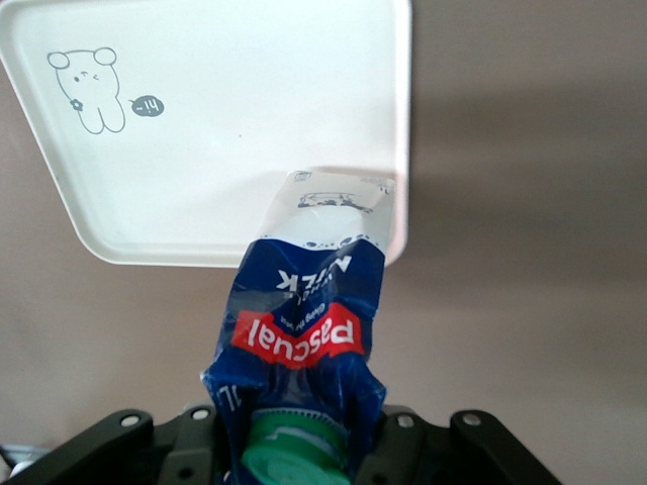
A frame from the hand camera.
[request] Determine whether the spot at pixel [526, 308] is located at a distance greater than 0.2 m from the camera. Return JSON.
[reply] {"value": true}
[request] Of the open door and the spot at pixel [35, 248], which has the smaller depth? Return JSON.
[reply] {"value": null}
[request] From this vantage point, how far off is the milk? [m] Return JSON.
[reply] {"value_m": 0.13}
